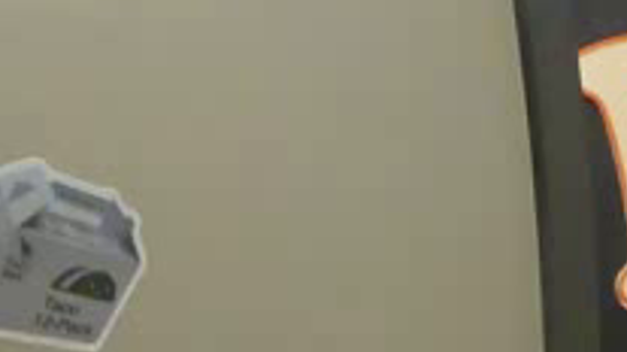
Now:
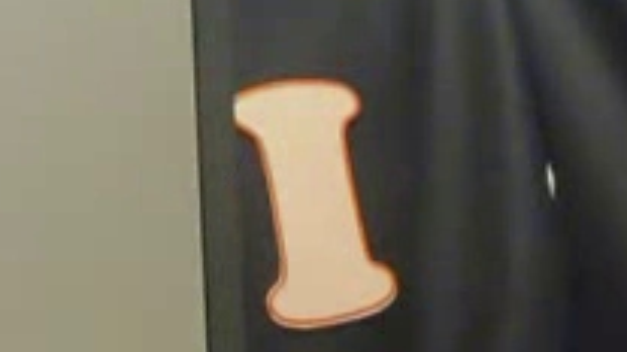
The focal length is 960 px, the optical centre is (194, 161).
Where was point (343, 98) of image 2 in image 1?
out of view
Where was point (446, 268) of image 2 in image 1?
out of view
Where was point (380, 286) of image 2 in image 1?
out of view
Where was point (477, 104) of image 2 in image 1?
out of view
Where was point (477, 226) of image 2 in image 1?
out of view
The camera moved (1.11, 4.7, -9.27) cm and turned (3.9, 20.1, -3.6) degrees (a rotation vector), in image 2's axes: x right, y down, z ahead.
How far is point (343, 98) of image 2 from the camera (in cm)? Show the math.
Same point in image 1: out of view, so can't triangulate
Estimated depth: about 116.9 cm
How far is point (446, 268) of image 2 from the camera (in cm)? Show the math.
Same point in image 1: out of view, so can't triangulate
Estimated depth: about 117.3 cm
